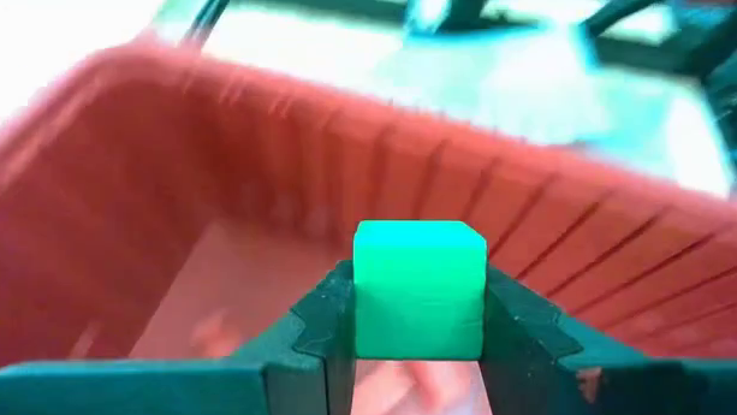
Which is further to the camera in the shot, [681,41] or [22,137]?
[681,41]

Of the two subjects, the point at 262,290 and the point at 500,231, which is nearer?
the point at 500,231

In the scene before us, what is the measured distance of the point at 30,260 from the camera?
20.0 cm

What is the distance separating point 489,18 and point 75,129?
1.868ft

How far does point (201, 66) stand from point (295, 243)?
0.636 feet

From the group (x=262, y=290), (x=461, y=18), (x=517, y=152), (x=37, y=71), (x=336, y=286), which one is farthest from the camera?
(x=461, y=18)

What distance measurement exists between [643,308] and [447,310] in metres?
0.304

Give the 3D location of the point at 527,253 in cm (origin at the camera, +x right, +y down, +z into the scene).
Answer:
(12.3, 3.6, 29.9)

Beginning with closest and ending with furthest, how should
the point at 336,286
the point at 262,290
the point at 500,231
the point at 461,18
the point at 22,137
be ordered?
1. the point at 336,286
2. the point at 22,137
3. the point at 500,231
4. the point at 262,290
5. the point at 461,18

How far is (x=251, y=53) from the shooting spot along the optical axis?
1.736 feet

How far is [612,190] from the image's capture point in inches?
8.86

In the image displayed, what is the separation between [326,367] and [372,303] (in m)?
0.029

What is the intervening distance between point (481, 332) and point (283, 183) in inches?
10.63

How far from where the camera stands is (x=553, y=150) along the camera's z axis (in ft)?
0.767

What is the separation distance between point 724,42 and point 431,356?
2.324ft

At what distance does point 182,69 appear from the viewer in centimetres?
24.1

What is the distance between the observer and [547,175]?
0.230 m

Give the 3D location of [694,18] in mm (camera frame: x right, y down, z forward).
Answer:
(529, -307, 616)

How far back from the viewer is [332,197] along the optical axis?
329 millimetres

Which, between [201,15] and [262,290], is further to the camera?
[201,15]

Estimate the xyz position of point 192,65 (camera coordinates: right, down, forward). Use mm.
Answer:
(-108, -88, 242)

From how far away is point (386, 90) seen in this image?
506mm

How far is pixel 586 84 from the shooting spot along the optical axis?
535mm
